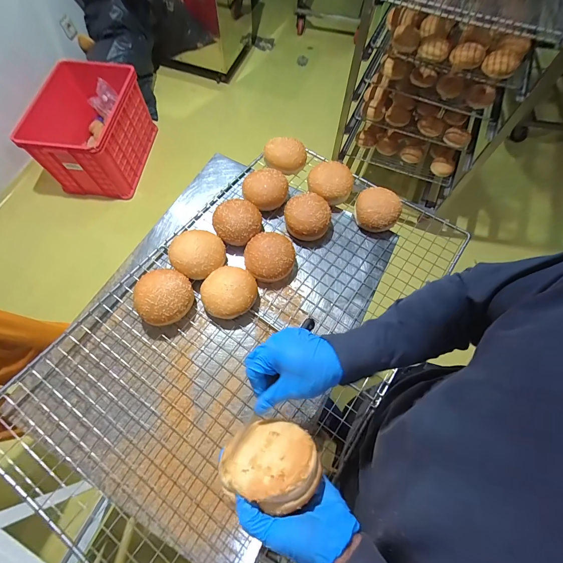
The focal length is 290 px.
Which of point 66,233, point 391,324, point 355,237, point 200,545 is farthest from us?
point 66,233

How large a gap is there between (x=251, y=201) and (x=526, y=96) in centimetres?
93.9

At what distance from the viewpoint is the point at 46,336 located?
78.1cm

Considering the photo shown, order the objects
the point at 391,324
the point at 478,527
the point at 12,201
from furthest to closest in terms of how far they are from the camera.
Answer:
the point at 12,201, the point at 391,324, the point at 478,527

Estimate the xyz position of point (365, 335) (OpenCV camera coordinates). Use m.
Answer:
(0.105, 0.068, 0.367)

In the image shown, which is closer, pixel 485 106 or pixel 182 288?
pixel 182 288

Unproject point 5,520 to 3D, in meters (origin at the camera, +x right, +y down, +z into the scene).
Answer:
(-0.557, 0.483, 0.595)

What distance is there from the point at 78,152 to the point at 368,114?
136.1cm

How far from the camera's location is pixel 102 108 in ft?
5.728

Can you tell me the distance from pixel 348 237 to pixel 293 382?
41.4 centimetres

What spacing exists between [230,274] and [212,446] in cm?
30.0

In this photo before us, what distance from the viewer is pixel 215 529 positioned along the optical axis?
0.452 m

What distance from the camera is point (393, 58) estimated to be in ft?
3.543

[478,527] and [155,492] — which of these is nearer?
[478,527]

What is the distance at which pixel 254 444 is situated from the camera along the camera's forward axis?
1.123 feet

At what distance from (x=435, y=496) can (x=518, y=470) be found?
0.096 meters

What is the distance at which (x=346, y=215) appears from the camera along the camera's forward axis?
2.261 ft

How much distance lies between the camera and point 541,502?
178 millimetres

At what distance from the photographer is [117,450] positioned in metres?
0.492

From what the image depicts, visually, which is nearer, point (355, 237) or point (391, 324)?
point (391, 324)

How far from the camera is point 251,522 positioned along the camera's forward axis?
0.934 feet

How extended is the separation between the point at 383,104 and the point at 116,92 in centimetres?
147.4

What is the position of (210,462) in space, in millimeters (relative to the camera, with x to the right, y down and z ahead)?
(-118, 298, 487)
